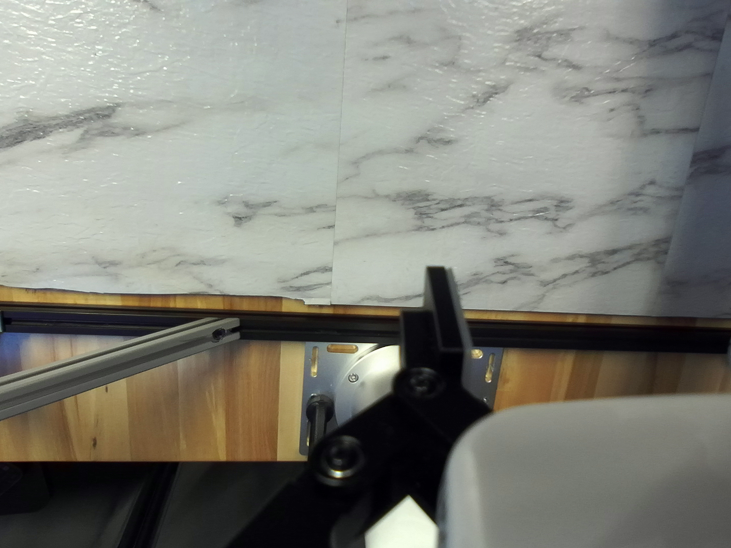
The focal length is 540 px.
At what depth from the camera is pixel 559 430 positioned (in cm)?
7.2

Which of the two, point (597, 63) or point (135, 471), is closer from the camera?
point (597, 63)

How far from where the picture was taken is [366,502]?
3.76 inches

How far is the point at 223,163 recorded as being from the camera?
435mm

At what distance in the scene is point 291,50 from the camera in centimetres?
41.2

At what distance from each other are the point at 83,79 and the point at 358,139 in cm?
21.1

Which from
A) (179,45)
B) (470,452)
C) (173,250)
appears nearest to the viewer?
(470,452)

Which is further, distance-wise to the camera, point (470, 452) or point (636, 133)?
point (636, 133)

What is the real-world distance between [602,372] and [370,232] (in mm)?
278

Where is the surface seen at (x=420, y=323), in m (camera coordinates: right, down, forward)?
(0.013, 0.012, 0.128)

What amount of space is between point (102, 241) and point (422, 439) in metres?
0.423

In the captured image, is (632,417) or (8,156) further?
(8,156)

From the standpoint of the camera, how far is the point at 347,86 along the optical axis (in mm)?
424

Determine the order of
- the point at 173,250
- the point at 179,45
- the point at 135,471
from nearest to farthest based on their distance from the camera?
the point at 179,45
the point at 173,250
the point at 135,471

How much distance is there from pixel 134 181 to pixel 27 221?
93 millimetres

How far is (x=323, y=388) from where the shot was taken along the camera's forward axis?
510 mm

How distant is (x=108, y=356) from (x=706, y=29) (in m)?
0.535

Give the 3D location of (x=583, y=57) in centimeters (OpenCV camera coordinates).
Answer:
(17.7, -17.6, 43.2)

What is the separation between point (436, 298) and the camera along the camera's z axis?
123 millimetres

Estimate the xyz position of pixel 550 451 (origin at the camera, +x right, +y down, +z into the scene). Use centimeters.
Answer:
(2.4, 2.3, 6.9)

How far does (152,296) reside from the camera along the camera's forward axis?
46.8cm

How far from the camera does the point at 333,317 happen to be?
1.603 feet

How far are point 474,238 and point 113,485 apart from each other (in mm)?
829
